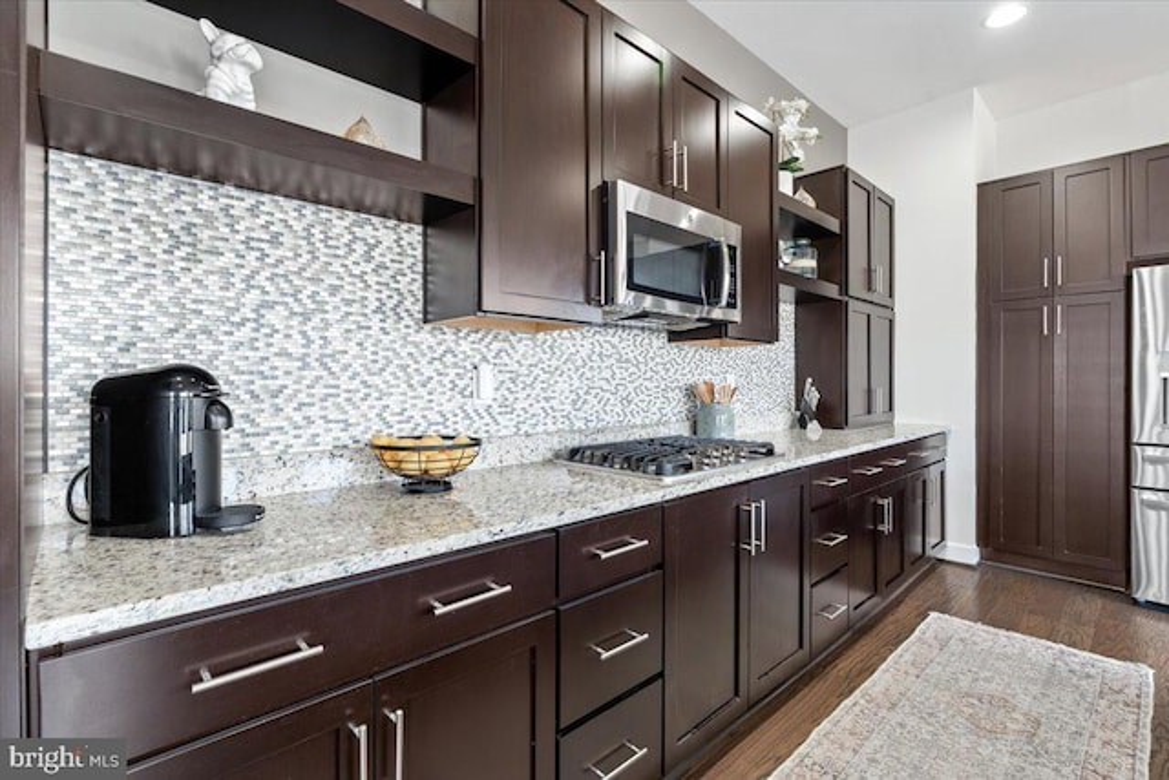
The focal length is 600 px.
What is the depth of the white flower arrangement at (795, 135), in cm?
311.7
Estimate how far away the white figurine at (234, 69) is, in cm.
132.1
